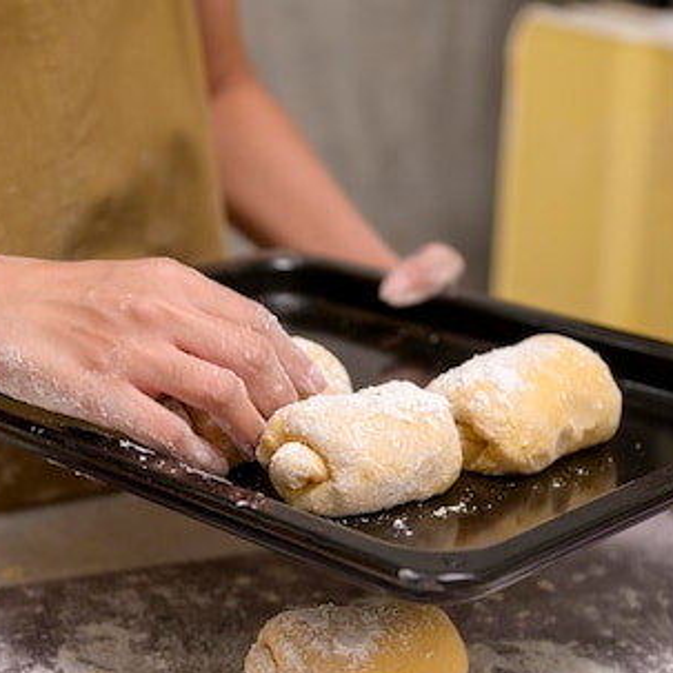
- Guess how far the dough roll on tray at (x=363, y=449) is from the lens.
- 90.9 cm
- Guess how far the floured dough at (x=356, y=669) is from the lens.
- 90.2 cm
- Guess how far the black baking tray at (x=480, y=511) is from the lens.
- 95.1 cm
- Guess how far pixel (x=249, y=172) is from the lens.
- 133.8 cm
